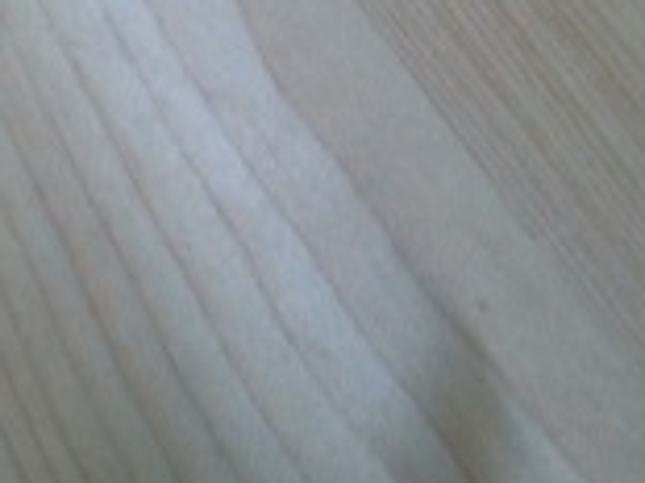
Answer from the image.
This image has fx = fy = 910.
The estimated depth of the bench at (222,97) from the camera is 0.14m.
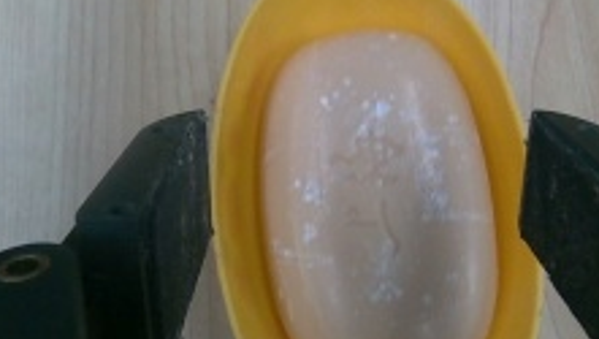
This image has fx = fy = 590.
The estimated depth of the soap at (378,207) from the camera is 0.14m.
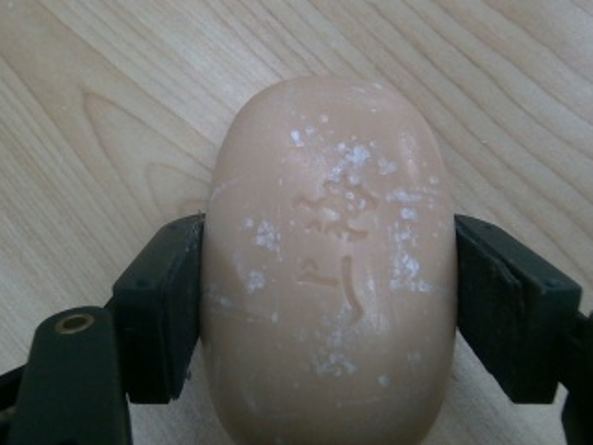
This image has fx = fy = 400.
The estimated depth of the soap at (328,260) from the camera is 0.07m.
